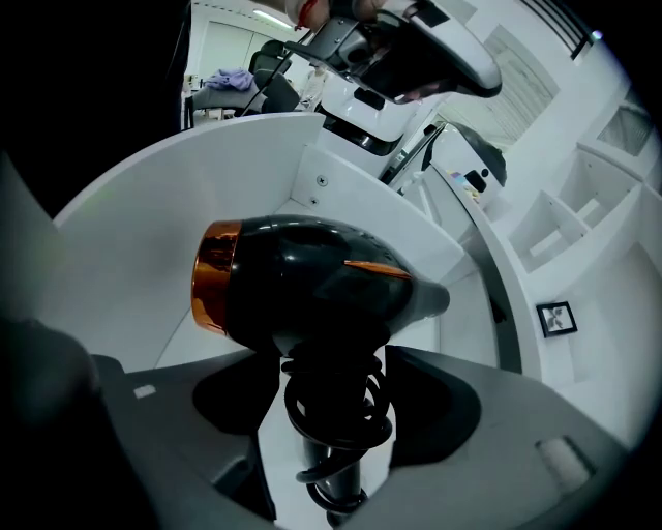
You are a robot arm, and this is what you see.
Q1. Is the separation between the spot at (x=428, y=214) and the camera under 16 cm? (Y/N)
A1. N

